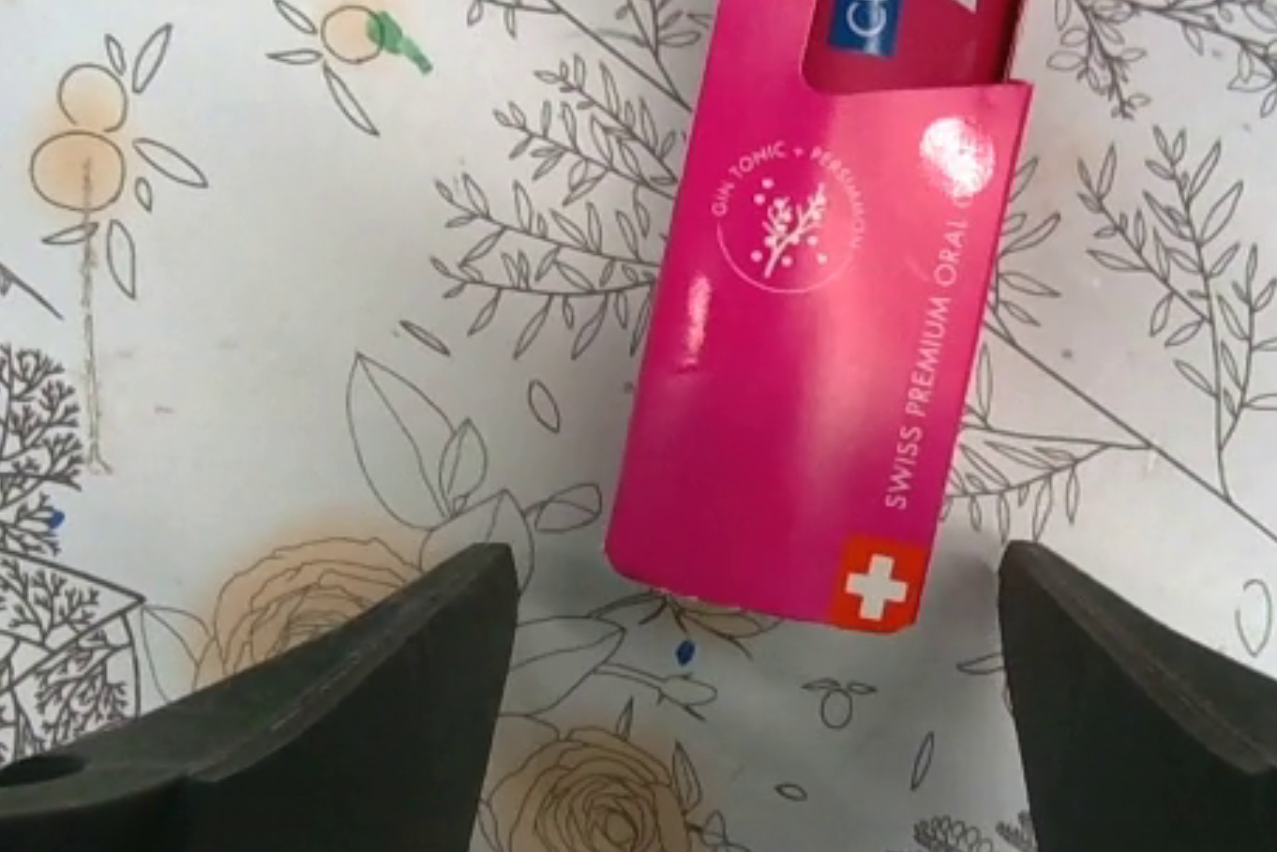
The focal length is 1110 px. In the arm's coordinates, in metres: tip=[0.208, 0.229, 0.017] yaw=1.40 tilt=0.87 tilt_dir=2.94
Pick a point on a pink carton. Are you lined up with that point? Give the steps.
Pink carton: pixel (833, 231)
Spot straight below the gripper: (753, 570)
Gap right in the picture: about 0.008 m
Gap up in the picture: about 0.040 m
Picture right, in the arm's axes = (cos(yaw), sin(yaw)) = (cos(1.40), sin(1.40)) = (0.170, 0.985)
Picture up, in the arm's axes = (-sin(yaw), cos(yaw)) = (-0.985, 0.170)
Move = gap right * picture right + gap up * picture up = 0.008 * (0.170, 0.985) + 0.040 * (-0.985, 0.170) = (-0.038, 0.015) m
Goal = tip + move = (0.208, 0.229) + (-0.038, 0.015) = (0.170, 0.244) m
Length of the move = sqrt((-0.038)^2 + 0.015^2) = 0.041 m
Lined up (within 0.02 m)? 0.041 >= 0.02, so no
